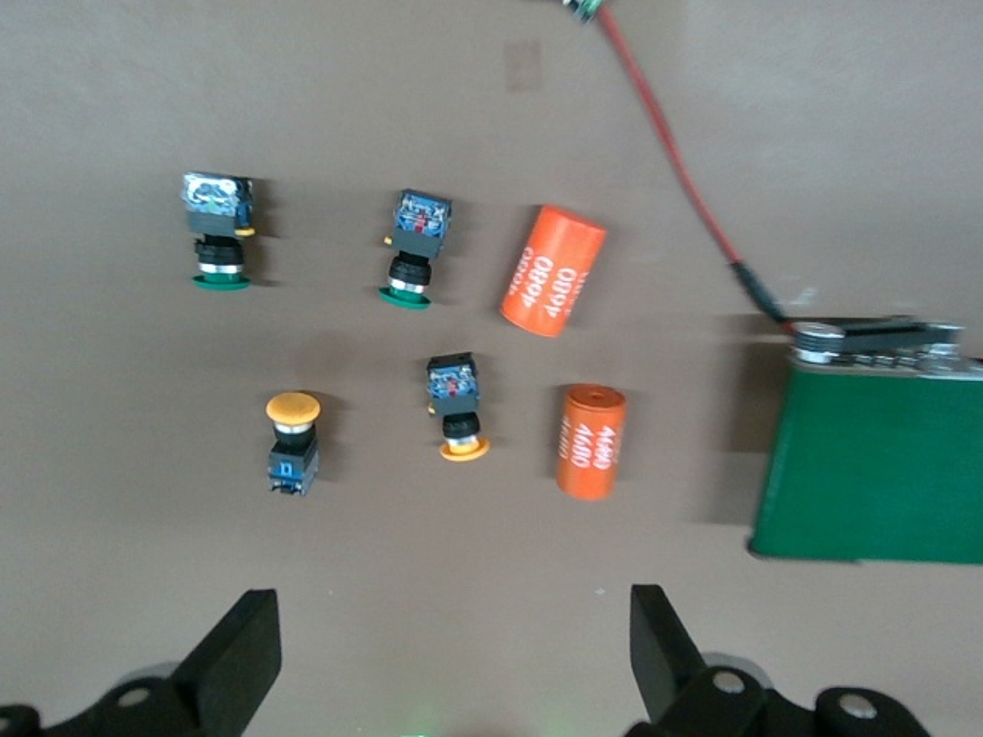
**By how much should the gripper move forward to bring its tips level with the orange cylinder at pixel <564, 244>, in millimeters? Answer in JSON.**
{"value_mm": 238}

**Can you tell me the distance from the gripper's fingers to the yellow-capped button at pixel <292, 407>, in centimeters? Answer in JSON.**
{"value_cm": 33.0}

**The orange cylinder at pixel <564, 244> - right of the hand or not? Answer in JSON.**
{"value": true}

